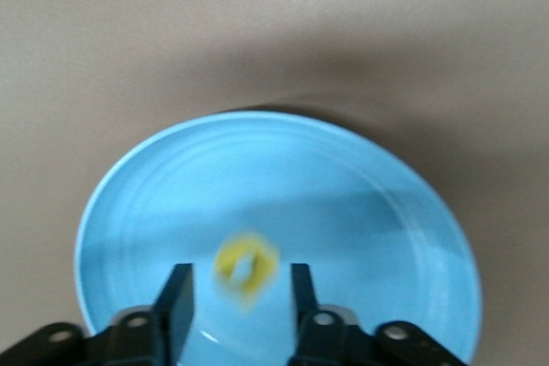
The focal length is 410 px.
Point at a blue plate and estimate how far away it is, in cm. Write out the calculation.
Location: (297, 180)
Edge pixels: (75, 261), (458, 227)
Size in pixels = √((458 − 75)² + (261 − 227)²) = 385 px
Real size ≈ 18.4 cm
Depth = focal length × real size / size in pixels = 410 × 18.4 / 385 = 19.6 cm
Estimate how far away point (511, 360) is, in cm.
21.0
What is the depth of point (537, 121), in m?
0.176
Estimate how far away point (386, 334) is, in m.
0.107
